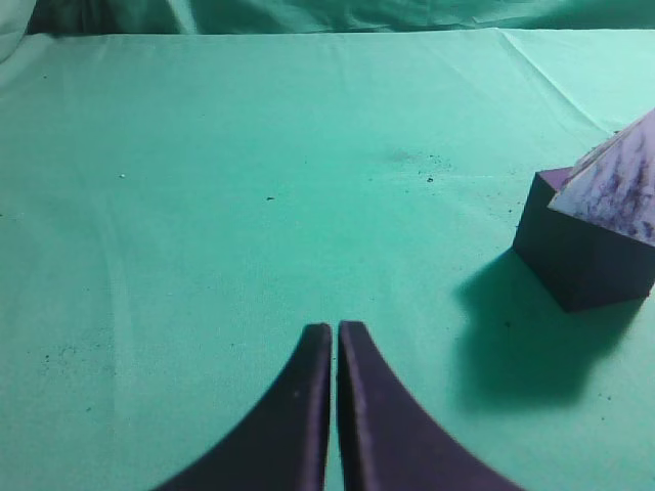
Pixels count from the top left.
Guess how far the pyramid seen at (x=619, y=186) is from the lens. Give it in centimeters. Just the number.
24.8
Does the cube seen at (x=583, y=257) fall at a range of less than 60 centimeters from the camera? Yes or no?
Yes.
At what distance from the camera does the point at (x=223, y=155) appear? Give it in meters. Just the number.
0.430
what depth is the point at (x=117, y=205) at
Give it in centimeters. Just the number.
37.9
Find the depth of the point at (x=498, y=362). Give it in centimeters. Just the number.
26.8
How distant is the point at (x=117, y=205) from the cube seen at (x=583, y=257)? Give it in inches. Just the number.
12.4
